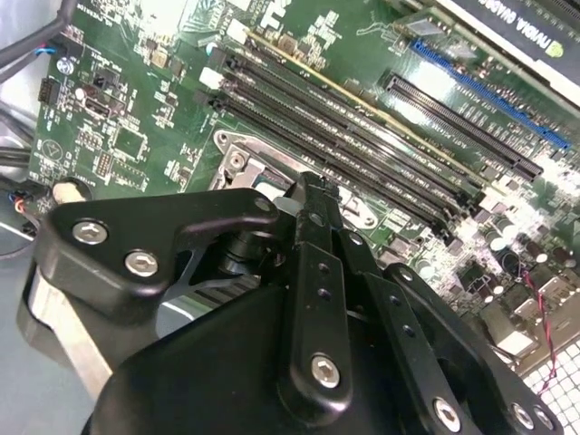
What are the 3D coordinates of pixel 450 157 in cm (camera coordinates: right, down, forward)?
(8.4, -3.0, 18.6)

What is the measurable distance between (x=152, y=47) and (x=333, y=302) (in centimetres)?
15.8

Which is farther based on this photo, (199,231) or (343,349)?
(199,231)

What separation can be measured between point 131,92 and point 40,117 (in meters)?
0.058

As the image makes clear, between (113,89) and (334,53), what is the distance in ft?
0.377

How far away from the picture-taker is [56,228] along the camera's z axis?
2.62 inches

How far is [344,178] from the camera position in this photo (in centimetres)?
19.5

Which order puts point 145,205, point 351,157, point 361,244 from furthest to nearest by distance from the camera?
point 351,157 → point 361,244 → point 145,205

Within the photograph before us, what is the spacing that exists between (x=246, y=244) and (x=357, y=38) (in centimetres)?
11.7

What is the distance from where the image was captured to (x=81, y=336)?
6.5 cm

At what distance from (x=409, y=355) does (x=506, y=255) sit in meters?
0.164

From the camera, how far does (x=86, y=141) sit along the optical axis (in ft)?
0.663

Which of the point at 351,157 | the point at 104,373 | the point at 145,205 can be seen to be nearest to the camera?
the point at 104,373

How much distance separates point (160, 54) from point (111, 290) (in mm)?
147

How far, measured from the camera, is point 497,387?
8.2cm

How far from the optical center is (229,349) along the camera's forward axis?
6.6 centimetres

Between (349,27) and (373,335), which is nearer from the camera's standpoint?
(373,335)

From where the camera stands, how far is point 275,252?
111mm

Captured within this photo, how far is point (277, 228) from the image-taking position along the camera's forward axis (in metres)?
0.113

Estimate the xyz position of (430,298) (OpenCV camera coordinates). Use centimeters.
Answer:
(4.3, 2.5, 11.0)

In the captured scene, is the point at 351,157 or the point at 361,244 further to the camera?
the point at 351,157

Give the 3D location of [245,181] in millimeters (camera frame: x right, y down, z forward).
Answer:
(-23, -18, 195)

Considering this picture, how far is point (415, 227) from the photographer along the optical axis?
0.206 m
